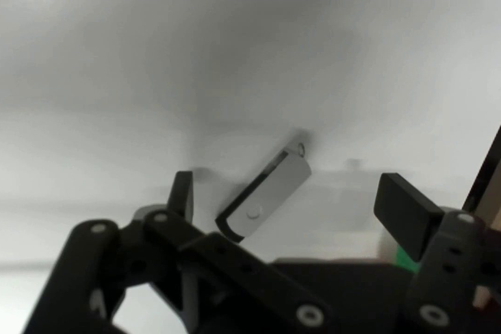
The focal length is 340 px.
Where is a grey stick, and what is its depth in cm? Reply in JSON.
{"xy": [268, 197], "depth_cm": 17.2}
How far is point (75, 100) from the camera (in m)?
0.136
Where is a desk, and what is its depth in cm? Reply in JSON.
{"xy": [499, 185], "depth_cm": 35.6}
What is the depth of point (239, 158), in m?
0.165
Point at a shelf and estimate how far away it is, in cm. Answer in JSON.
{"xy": [62, 153], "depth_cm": 14.3}
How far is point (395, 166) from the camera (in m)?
0.193
